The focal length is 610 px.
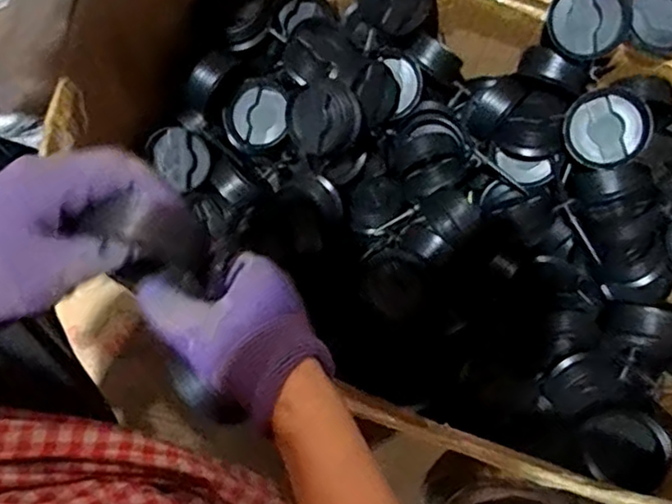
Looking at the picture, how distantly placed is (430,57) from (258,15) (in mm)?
190

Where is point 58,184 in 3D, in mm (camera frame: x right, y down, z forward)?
(-133, -32, 297)

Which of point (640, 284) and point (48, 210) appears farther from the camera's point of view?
point (640, 284)

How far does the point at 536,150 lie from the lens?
618 mm

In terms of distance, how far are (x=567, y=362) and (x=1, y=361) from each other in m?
0.50

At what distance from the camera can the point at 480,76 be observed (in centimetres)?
72.1

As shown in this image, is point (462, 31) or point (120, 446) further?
point (462, 31)

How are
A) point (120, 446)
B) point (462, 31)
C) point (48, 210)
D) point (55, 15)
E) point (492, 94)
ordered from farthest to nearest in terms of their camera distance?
point (462, 31), point (492, 94), point (55, 15), point (120, 446), point (48, 210)

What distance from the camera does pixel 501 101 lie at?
61.9 centimetres

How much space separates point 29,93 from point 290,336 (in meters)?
0.35

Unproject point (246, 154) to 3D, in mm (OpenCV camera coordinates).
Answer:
(-101, -111, 695)

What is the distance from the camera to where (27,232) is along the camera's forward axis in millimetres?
294

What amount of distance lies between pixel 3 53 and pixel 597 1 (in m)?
0.52

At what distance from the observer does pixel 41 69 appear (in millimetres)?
505

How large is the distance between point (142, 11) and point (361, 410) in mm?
441

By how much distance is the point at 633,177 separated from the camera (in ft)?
1.97

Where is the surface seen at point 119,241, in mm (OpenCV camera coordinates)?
(-108, -5, 307)

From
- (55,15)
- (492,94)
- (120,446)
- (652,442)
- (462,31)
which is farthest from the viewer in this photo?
(462,31)

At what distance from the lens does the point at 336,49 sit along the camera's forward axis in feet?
2.10

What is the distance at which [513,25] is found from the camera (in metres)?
0.65

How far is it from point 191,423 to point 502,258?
426mm

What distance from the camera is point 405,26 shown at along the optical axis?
24.91 inches

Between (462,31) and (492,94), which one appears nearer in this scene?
(492,94)
